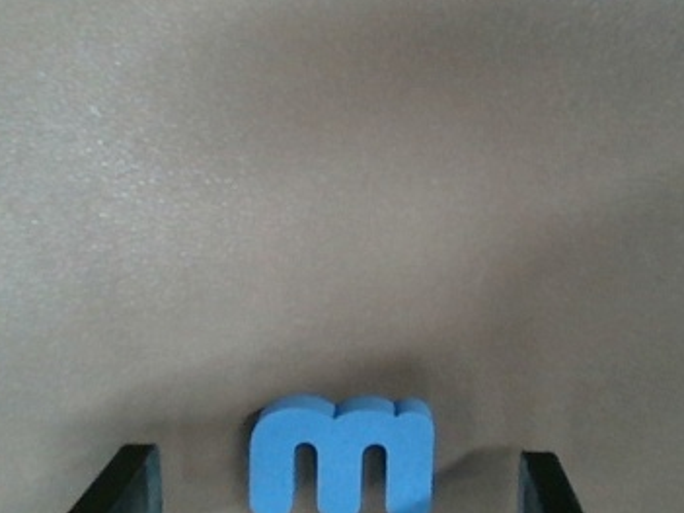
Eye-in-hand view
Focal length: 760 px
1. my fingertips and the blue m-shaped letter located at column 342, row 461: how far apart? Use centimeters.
Roughly 1.9 cm.
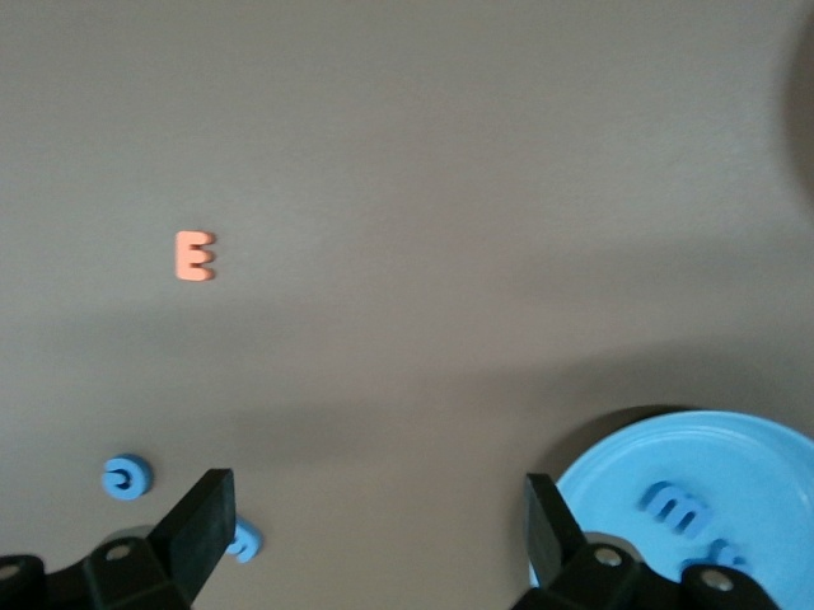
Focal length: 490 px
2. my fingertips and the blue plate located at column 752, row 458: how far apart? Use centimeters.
Roughly 25.6 cm.
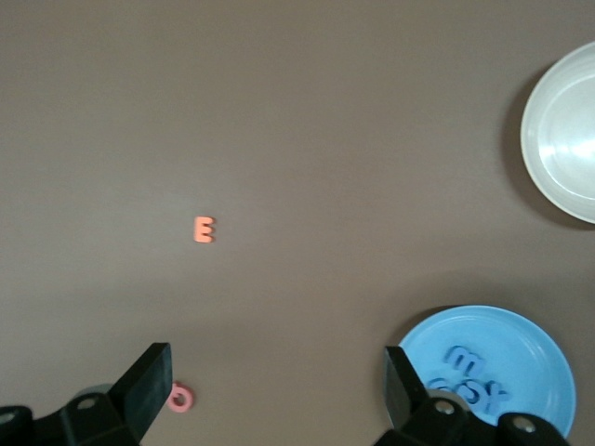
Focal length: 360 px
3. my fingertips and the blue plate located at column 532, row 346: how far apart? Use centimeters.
Roughly 36.2 cm.
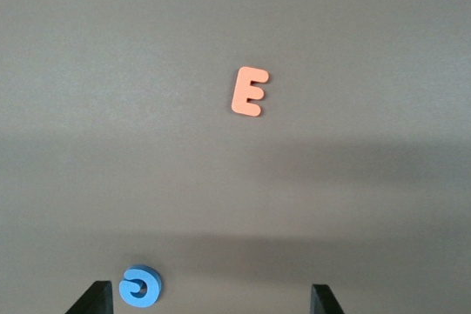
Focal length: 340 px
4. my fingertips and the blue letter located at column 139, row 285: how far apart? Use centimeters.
Roughly 11.7 cm.
